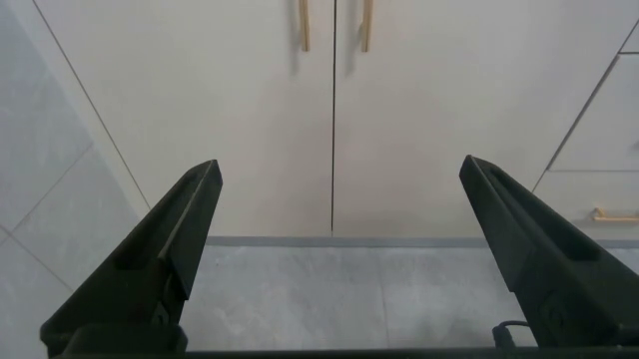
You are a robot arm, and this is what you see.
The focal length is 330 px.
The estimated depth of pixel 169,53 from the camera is 45.7cm.
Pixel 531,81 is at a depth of 46.9cm.
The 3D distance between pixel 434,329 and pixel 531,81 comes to 52.0cm.
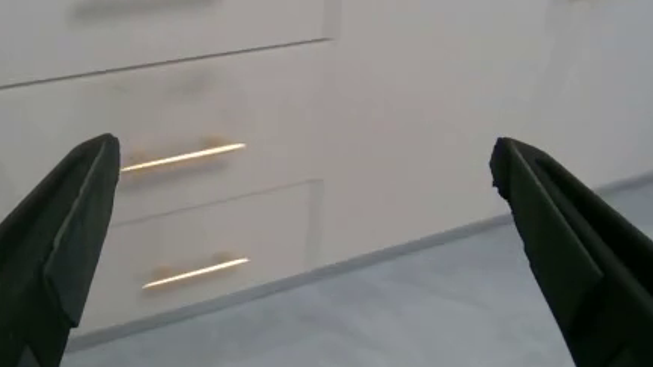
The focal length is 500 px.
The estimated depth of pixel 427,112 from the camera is 75.9cm.
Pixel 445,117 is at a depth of 78.5cm.
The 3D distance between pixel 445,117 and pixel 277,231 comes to 32.0cm.
